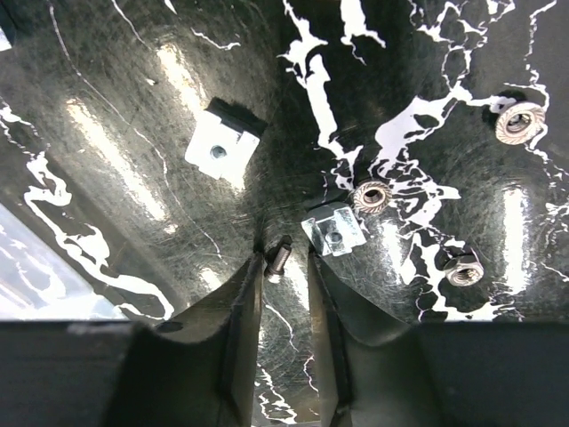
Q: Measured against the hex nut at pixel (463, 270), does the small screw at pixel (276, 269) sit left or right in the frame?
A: Left.
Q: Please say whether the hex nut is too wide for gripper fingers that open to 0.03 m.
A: No.
